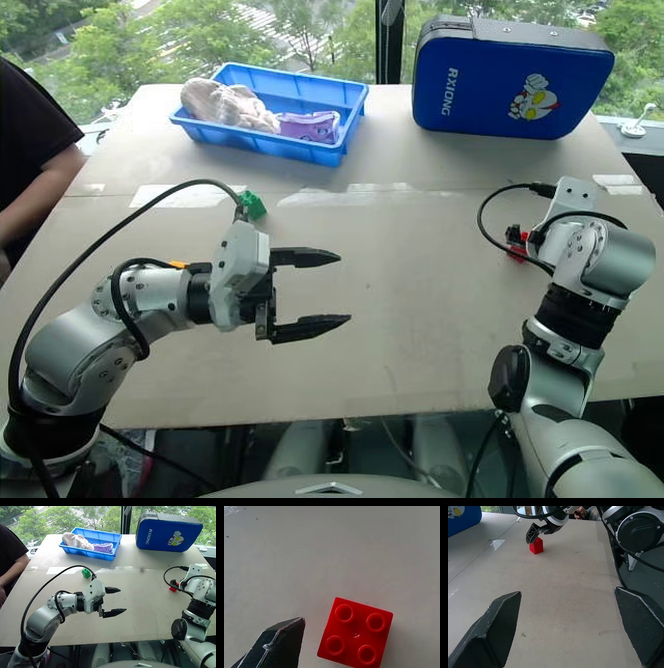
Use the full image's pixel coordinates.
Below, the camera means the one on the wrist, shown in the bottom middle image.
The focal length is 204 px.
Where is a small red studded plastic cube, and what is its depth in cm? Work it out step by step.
Location: (356, 635)
Edge pixels: (347, 665), (364, 604)
Apparent span = sqrt((364 - 347)**2 + (665 - 604)**2) = 63 px
Actual span ~ 3.1 cm
Depth = focal length * actual span / apparent span = 204 * 3.1 / 63 = 10.0 cm
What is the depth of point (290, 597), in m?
0.139
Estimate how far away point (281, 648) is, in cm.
7.3
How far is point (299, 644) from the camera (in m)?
0.091
